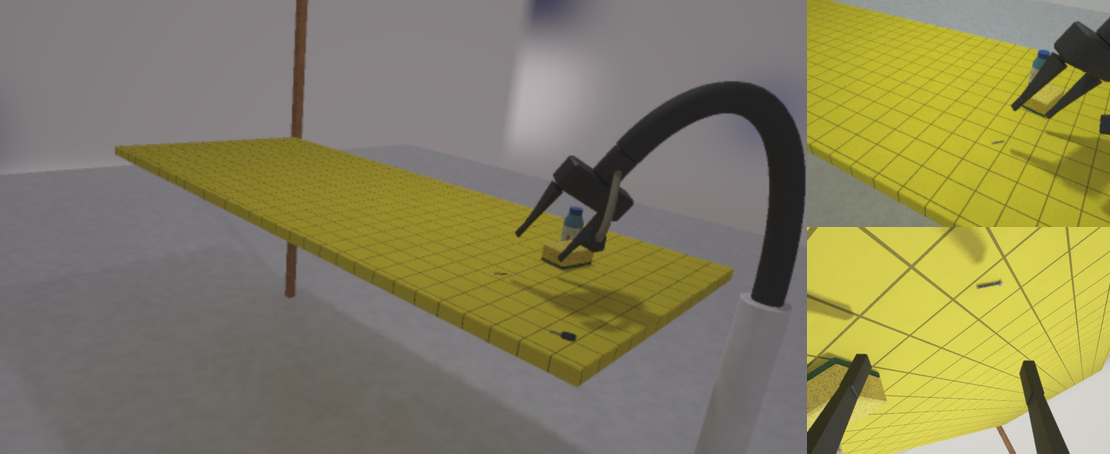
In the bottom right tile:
Q1. How far ahead of the fingertips is the bolt located at (990, 285), measured along the gripper's pointing direction in cm?
A1. 8.1

Q2. Approach-axis distance from fingertips to the sponge located at (829, 382), please. Use cm.
A2. 0.7

Q3. How far across, left or right, is the sponge located at (829, 382) from the jaws in cm? Positive means right.
A3. -9.8

Q4. Left or right: where is the bolt located at (990, 285) relative to the jaws?
A4. right

